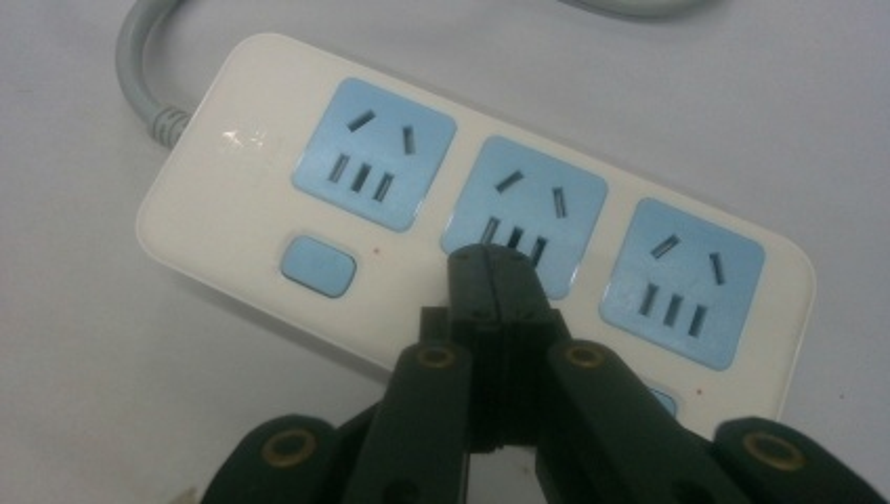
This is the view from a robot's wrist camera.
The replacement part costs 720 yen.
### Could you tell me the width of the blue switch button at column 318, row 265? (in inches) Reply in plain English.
Maybe 0.4 in.

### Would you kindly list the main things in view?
Power strip, grey cable, black gripper

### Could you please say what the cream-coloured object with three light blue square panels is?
It is a power strip with three socket panels.

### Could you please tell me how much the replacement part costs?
720 yen

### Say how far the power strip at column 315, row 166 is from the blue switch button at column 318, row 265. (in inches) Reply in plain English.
That's roughly 1.0 in.

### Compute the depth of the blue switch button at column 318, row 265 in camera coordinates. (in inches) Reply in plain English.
I'd say 4.4 in.

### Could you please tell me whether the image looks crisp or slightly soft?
Slightly soft

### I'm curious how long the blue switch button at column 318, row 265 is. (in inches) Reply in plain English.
It measures roughly 0.7 in.

